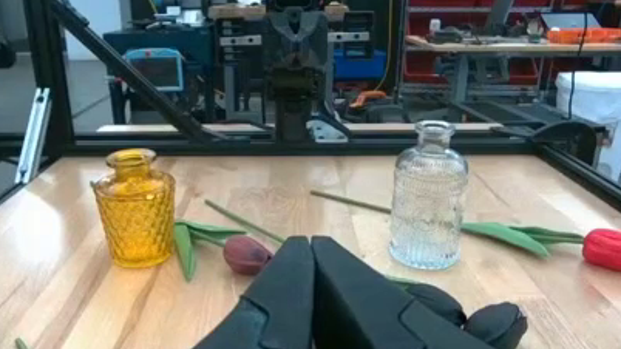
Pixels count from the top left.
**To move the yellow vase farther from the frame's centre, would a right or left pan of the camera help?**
Right.

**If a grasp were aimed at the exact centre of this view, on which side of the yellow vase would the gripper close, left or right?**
Right.

